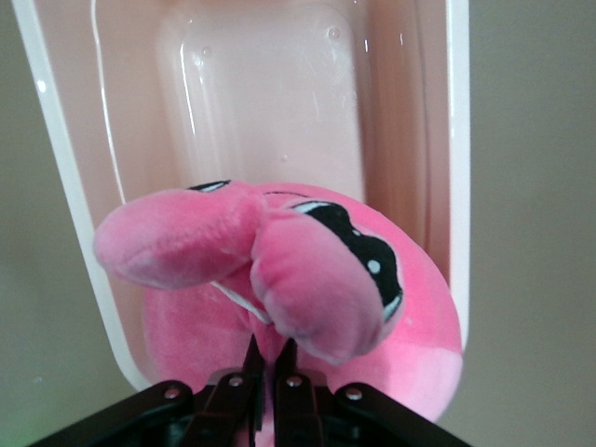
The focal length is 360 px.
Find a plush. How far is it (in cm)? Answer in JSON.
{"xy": [274, 263], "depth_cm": 13.4}
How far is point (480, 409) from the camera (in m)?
0.401
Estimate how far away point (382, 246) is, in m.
0.149
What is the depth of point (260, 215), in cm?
14.6
